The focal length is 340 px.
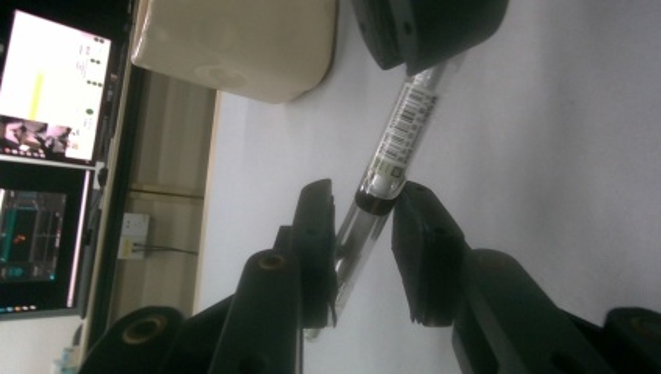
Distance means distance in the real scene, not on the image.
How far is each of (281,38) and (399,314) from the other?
0.529ft

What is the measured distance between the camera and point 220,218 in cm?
37.0

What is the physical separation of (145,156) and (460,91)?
1.510 meters

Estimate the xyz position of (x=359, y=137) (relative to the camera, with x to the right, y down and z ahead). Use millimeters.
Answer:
(16, -28, 195)

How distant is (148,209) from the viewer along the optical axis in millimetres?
1361

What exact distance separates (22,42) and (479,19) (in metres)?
1.910

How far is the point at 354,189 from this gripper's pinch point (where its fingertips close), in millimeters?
79

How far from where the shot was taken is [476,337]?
63 mm

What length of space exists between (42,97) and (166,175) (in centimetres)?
59.7

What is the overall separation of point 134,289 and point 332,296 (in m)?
1.448

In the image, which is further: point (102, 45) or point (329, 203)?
point (102, 45)

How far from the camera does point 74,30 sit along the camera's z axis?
1.480m

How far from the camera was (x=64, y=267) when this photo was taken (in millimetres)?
1432

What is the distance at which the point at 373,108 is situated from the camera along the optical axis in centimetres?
18.7

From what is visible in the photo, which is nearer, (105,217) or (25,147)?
(105,217)

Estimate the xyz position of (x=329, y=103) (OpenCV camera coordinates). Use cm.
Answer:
(-0.1, -5.5, 22.4)

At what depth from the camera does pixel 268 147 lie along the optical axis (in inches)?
11.50

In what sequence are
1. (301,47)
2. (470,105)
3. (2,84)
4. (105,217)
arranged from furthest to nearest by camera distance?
1. (2,84)
2. (105,217)
3. (301,47)
4. (470,105)

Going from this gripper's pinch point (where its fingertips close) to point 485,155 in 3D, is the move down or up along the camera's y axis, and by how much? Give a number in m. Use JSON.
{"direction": "up", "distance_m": 0.020}

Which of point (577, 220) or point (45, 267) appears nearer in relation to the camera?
point (577, 220)

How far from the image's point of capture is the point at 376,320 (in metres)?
0.167

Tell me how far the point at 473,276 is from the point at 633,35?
92 mm

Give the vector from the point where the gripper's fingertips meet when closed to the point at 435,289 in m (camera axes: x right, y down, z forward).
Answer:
(0.014, 0.015, -0.038)

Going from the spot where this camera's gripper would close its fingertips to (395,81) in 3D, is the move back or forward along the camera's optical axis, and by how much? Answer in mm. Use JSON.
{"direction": "forward", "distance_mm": 62}

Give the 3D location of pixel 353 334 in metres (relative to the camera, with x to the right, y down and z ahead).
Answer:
(0.012, 0.078, 0.179)

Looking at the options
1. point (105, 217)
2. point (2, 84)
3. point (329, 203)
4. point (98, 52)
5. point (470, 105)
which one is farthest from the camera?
point (98, 52)

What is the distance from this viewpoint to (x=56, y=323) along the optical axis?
1.463 m
